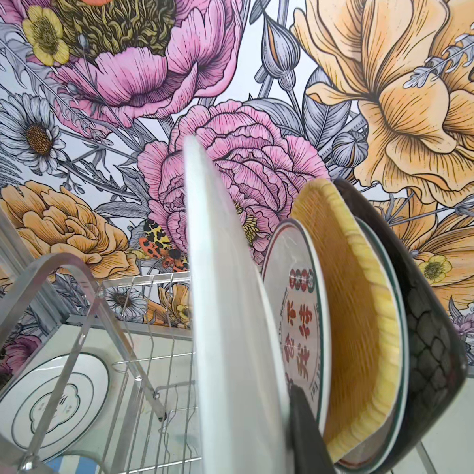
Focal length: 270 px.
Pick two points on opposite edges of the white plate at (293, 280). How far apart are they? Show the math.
Real size: about 16.0 cm
Edges: (280, 223), (325, 421)
Size in the image = sqrt((325 - 280)^2 + (421 - 223)^2) = 203 px
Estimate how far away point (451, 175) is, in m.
0.388
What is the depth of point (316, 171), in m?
0.408
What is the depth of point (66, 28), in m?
0.340
